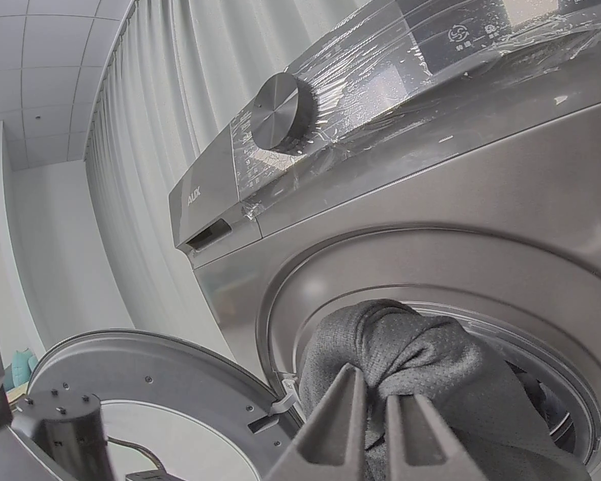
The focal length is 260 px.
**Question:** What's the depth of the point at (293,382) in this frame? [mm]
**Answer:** Estimated at 336 mm.

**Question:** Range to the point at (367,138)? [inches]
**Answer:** The camera is 6.0 in from the point at (367,138).

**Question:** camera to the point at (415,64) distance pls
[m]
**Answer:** It's about 0.118 m away.

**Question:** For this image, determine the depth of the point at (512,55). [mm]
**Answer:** I'd say 82 mm.

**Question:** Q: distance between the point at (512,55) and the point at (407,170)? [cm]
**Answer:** Best guess: 8.8 cm.

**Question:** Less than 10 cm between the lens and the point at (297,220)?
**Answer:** No.

